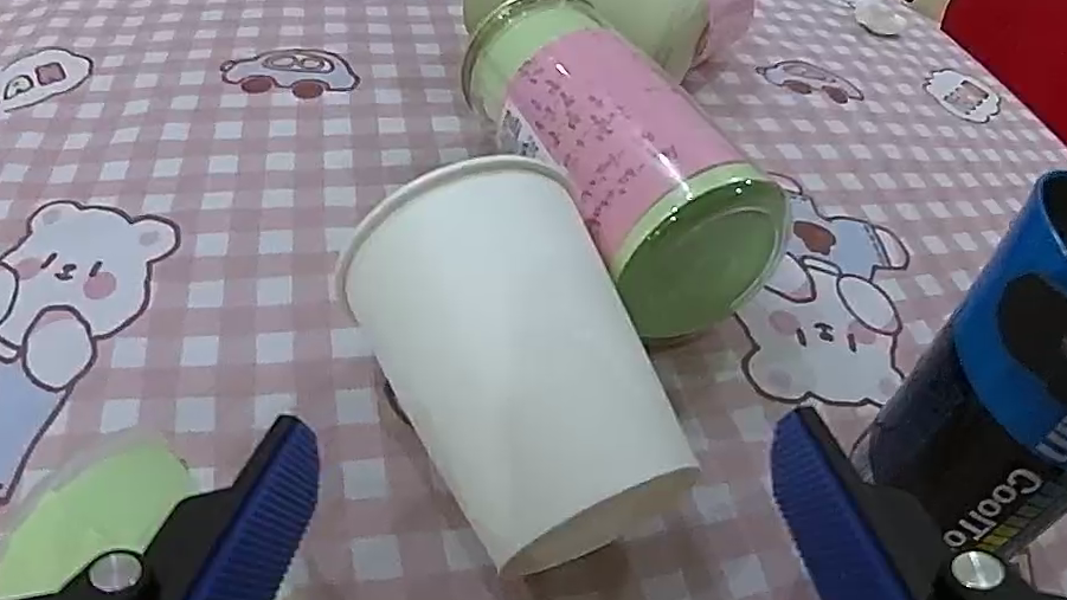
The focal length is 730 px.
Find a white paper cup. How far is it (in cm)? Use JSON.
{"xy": [506, 346], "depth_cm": 15.9}
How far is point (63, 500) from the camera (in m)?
0.10
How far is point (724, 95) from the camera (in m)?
0.39
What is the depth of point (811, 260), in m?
0.29
